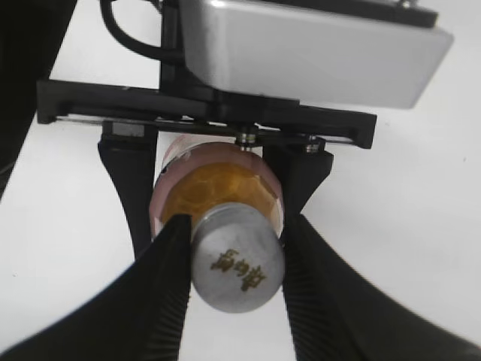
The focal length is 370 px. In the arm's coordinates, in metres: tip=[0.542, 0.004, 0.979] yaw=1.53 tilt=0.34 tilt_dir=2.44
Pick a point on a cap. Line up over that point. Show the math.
Cap: at (237, 261)
Where the gripper would land: (238, 244)
Error right in the picture ≈ -0.003 m
Error up in the picture ≈ -0.002 m
Picture right, in the arm's axes = (cos(yaw), sin(yaw)) = (cos(1.53), sin(1.53)) = (0.041, 0.999)
Picture up, in the arm's axes = (-sin(yaw), cos(yaw)) = (-0.999, 0.041)
Move = error right × picture right + error up × picture up = -0.003 × (0.041, 0.999) + (-0.002) × (-0.999, 0.041) = (0.002, -0.003) m
New position = tip + move = (0.542, 0.004) + (0.002, -0.003) = (0.544, 0.001) m
Distance to move = √(0.002² + (-0.003)²) = 0.004 m
Lined up before the move (within 0.02 m)? 0.004 < 0.02, so yes
